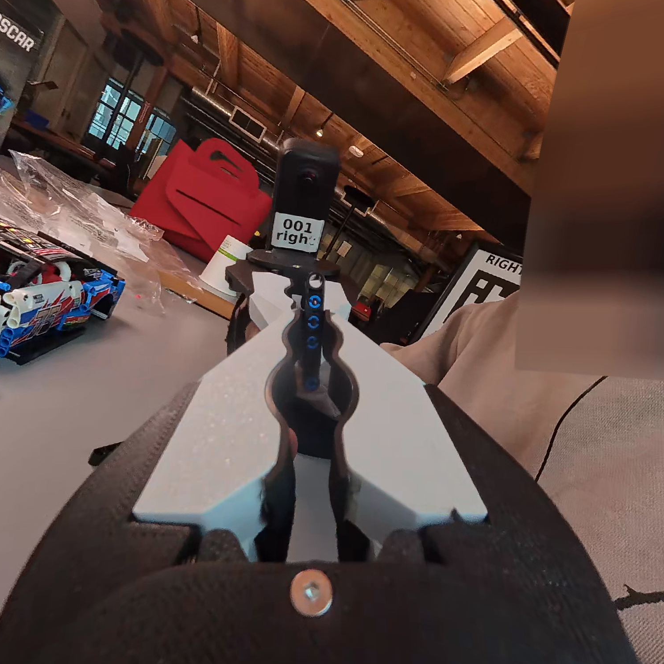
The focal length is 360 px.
**I'm trying to tell which is farther from the camera, pixel (273, 243) or pixel (434, 70).**
Pixel (434, 70)

**Which is the far one, pixel (268, 207) or pixel (503, 175)?**
Pixel (503, 175)

**Estimate the camera's range to pixel (355, 193). I need it in m.**
4.38m

